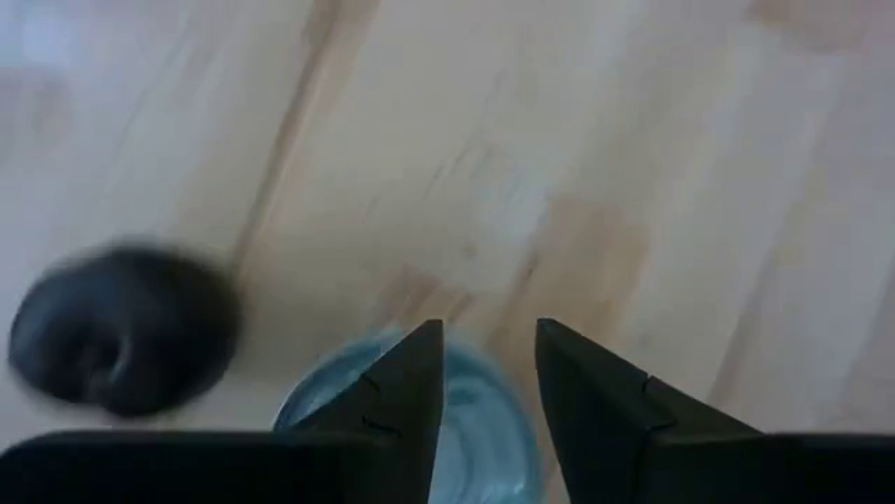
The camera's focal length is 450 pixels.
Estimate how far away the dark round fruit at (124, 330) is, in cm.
13.4
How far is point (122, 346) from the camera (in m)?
0.125
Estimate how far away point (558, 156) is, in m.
0.175
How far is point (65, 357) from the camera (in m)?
0.122
